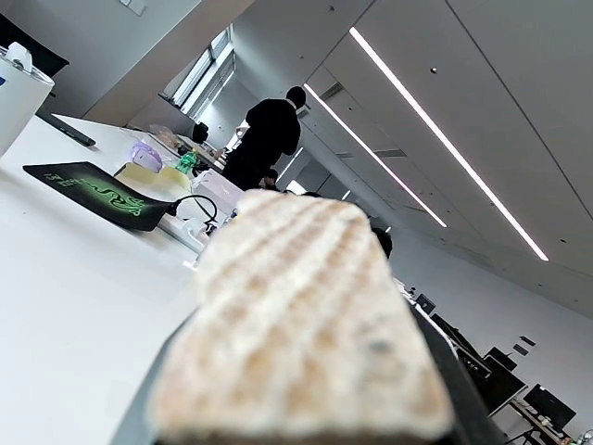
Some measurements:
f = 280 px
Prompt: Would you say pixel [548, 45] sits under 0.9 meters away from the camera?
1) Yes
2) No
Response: 2

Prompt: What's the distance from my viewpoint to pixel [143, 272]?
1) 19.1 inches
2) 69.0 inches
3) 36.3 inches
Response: 1

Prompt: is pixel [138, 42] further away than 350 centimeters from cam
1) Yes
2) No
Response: 2

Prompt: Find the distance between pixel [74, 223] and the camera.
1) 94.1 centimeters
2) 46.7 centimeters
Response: 2

